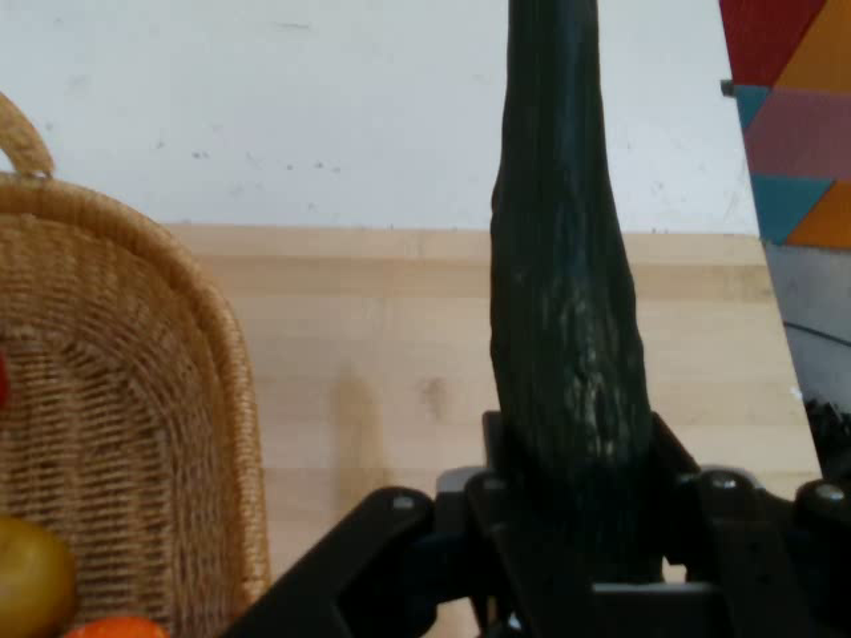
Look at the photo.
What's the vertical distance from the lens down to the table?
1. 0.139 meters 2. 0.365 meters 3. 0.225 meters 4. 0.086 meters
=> 2. 0.365 meters
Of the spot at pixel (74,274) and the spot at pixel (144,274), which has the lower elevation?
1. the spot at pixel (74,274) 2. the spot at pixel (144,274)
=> 1. the spot at pixel (74,274)
